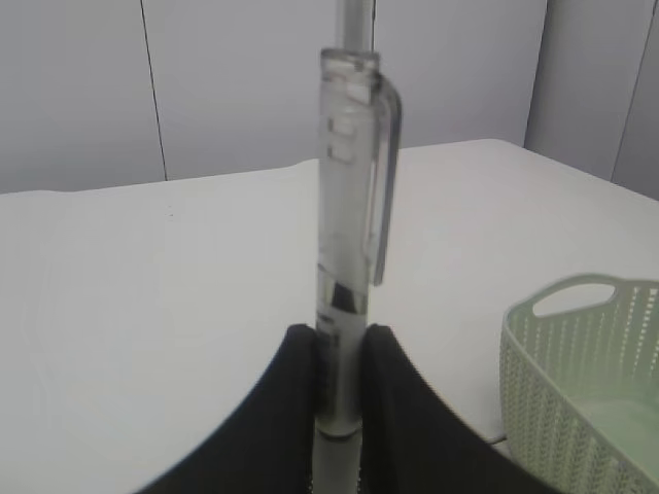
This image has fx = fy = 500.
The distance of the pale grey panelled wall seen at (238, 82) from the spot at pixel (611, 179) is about 74.6 centimetres.
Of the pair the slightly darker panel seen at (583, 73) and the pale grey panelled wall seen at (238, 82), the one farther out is the slightly darker panel.
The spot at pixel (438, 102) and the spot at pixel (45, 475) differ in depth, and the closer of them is the spot at pixel (45, 475).
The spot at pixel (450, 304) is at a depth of 47.2 centimetres.
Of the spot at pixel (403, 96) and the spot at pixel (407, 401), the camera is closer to the spot at pixel (407, 401).
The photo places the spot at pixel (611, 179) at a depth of 101.5 centimetres.
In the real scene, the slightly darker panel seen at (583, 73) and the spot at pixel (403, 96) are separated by 36.5 centimetres, point to point.
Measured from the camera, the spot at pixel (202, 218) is 63.6 centimetres away.
